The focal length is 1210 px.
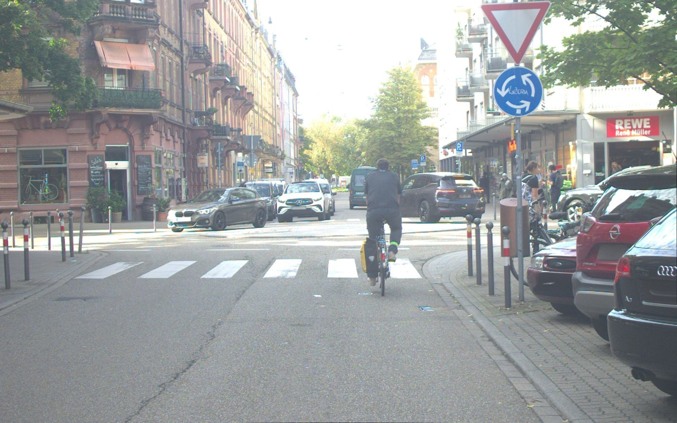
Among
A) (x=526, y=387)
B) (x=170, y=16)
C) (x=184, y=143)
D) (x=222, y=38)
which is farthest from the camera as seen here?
(x=222, y=38)

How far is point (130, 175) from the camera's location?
5829 cm

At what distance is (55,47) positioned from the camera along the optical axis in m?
41.8

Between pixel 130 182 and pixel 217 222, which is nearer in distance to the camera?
pixel 217 222

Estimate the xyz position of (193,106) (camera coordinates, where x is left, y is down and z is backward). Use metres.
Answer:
(7.06, -4.93, -59.73)

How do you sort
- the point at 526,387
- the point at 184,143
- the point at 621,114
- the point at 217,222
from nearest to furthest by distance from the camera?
1. the point at 526,387
2. the point at 217,222
3. the point at 621,114
4. the point at 184,143

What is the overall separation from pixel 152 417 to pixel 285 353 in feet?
10.1

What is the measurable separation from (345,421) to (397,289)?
9.52m

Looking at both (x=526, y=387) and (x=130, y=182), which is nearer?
(x=526, y=387)

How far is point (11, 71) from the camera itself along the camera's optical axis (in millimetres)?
48137

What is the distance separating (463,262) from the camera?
71.1 feet

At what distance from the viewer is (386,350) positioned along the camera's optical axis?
36.1 feet

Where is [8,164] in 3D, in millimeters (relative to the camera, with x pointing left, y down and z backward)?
(13064, -1708, -48170)

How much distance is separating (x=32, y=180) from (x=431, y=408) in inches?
1655

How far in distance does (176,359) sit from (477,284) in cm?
745

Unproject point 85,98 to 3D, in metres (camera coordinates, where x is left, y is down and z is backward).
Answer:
(8.91, -3.83, -42.95)

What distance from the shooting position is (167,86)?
5236 centimetres

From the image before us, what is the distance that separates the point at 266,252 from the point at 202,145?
3812 cm

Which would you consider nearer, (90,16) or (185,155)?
(90,16)

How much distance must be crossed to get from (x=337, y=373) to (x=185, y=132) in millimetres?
48313

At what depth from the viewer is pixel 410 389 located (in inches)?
353

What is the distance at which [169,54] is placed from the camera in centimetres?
5243

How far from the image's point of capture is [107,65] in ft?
159
